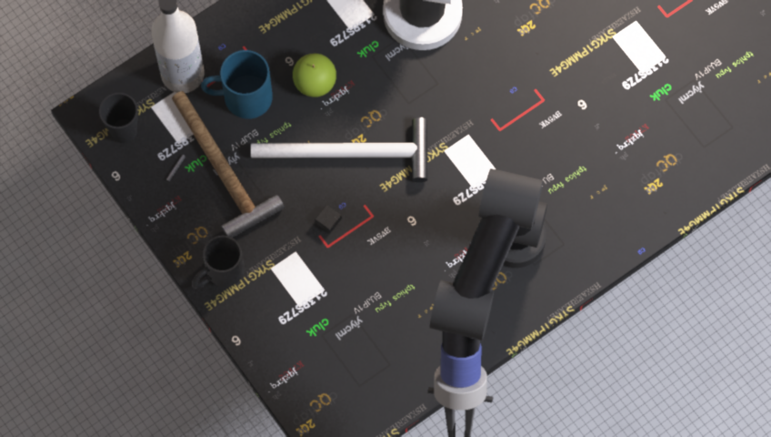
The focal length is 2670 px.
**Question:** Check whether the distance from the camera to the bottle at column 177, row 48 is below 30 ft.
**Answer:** Yes.

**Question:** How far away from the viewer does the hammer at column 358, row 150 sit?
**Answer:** About 15.1 ft.

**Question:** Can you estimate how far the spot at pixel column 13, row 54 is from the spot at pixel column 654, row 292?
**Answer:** About 4.5 ft.

